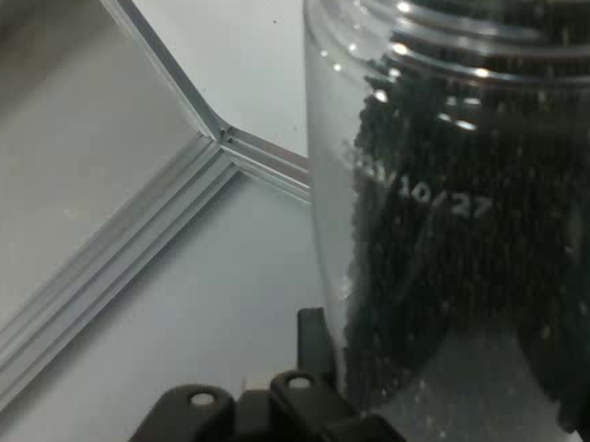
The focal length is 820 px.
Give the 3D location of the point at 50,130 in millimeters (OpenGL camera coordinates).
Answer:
(-461, 172, -1554)

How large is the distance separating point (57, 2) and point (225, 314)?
1.277 metres

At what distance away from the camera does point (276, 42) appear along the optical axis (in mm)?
622

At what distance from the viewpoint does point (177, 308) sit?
103.1 centimetres

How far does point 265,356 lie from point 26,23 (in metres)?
1.363

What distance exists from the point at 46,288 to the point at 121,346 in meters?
0.131

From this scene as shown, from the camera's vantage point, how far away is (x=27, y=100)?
1682 millimetres

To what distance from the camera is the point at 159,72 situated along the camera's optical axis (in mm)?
1088

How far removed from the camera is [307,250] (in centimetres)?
99.9

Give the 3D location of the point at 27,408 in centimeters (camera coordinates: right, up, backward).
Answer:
(-32.7, -23.0, -102.1)

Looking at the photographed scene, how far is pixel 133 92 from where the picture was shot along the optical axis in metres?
1.514

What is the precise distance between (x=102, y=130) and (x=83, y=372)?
1.879ft

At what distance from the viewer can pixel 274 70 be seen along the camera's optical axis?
26.44 inches

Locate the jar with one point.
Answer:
(509, 212)

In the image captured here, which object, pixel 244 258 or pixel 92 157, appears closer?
pixel 244 258

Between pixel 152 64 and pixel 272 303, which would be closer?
pixel 272 303

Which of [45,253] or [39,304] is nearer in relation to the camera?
[39,304]

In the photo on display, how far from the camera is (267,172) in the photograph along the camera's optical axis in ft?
3.517
